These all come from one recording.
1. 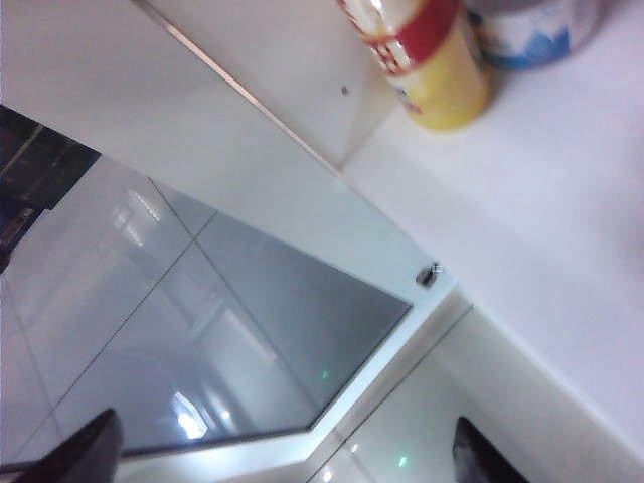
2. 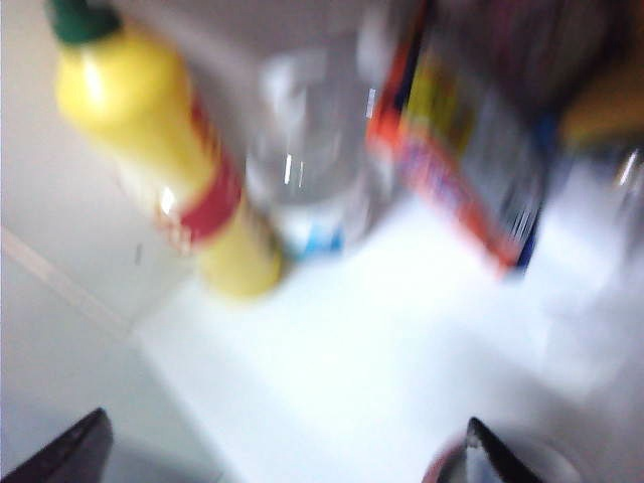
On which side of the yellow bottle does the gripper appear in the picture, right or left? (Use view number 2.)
Right

